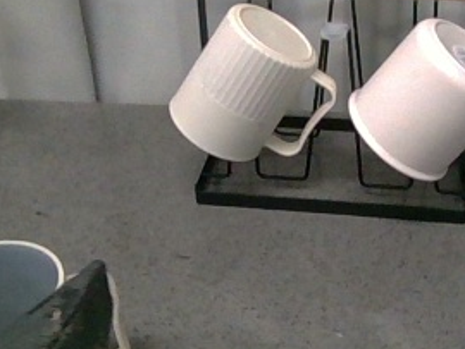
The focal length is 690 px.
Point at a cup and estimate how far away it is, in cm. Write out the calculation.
Position in the image: (257, 61)
Edges: (216, 155), (299, 30)
Span in the image = sqrt((299 - 216)^2 + (155 - 30)^2) = 150 px
Physical span ≈ 11.5 cm
Depth = focal length * physical span / span in the image = 690 * 11.5 / 150 = 52.9 cm
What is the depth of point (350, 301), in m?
0.479
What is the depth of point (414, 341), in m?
0.447
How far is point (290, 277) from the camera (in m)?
0.499
